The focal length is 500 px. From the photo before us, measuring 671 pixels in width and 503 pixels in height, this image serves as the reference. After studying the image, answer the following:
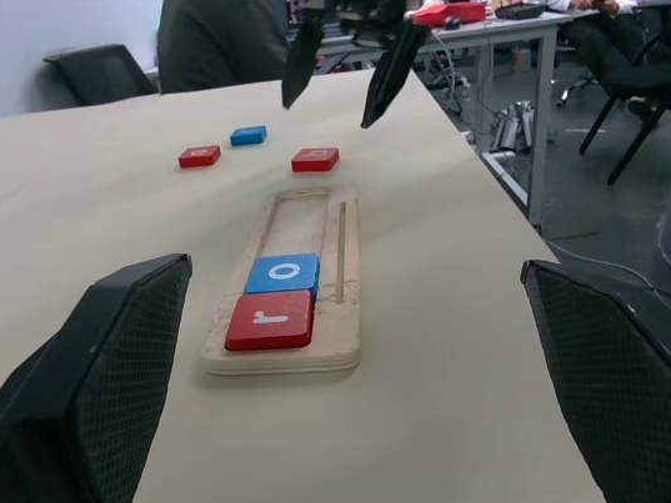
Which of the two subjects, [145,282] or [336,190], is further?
[336,190]

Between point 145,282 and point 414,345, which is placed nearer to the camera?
point 145,282

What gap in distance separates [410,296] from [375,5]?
0.19 metres

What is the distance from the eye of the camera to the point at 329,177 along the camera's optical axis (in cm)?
33.7

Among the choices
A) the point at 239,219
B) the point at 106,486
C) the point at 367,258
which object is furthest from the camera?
the point at 239,219

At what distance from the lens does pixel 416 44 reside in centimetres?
31.8

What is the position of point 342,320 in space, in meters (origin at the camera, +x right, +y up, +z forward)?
(0.003, -0.026, 0.188)

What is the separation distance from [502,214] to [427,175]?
68 mm

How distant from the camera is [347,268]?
0.22 meters

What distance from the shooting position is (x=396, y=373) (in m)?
0.17

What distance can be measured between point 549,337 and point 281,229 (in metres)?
0.19

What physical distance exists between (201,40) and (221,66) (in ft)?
0.19

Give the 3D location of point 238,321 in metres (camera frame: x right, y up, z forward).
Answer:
(-0.037, -0.027, 0.187)

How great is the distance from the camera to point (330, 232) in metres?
0.25

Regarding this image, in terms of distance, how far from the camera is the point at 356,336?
0.591ft

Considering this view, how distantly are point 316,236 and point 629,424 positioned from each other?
0.19 metres

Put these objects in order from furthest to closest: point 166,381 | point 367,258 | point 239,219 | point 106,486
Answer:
point 239,219 > point 367,258 > point 166,381 > point 106,486

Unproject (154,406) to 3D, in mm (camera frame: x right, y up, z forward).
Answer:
(-30, -26, 80)

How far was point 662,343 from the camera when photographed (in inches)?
2.55

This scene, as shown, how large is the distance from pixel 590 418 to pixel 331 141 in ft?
1.16

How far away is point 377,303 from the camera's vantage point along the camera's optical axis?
208 mm

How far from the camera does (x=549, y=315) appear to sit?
0.305 feet

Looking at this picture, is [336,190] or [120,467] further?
[336,190]
